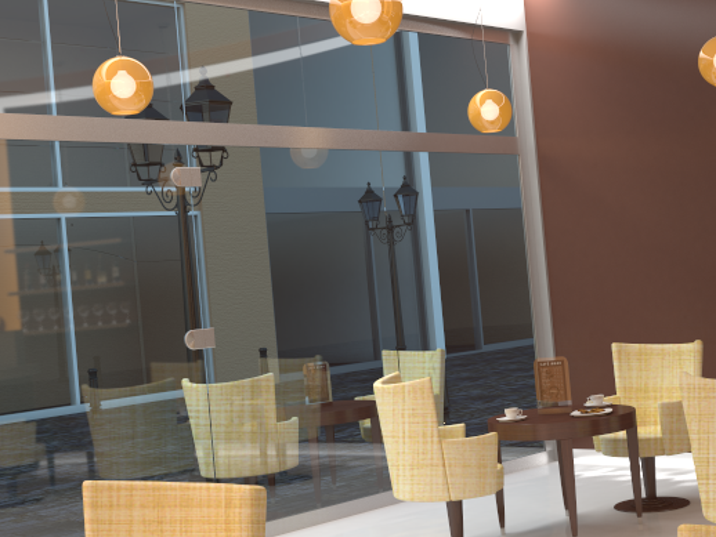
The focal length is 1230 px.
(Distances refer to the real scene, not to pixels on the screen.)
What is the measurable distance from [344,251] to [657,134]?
253 centimetres

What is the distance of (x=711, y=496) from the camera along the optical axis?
5232mm

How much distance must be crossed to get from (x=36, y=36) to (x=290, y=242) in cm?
209

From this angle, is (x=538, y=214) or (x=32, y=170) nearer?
(x=32, y=170)

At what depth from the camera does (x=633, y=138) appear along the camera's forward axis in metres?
9.14

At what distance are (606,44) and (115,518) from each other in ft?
22.0

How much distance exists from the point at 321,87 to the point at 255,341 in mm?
1835

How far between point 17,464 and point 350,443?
2.39 m

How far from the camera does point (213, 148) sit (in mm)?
7799

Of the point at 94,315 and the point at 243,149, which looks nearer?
the point at 94,315

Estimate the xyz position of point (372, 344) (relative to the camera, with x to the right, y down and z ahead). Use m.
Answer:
(0.10, 0.53, 8.59)

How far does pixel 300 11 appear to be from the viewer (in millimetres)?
8359

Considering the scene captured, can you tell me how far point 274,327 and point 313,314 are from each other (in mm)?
340

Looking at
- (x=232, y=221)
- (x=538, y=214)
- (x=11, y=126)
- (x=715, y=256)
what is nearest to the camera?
(x=11, y=126)

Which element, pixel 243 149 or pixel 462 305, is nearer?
pixel 243 149

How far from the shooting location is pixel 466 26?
9489 millimetres

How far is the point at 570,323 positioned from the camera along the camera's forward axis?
31.8 ft

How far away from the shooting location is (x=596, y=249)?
9.45m

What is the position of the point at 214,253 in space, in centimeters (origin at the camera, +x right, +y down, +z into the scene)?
(-88, -10, 775)

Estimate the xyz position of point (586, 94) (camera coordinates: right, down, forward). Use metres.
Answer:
(1.78, -1.36, 9.45)

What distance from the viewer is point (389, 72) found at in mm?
8892

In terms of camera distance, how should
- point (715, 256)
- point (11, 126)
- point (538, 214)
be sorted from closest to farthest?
1. point (11, 126)
2. point (715, 256)
3. point (538, 214)

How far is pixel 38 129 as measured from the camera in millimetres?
6996
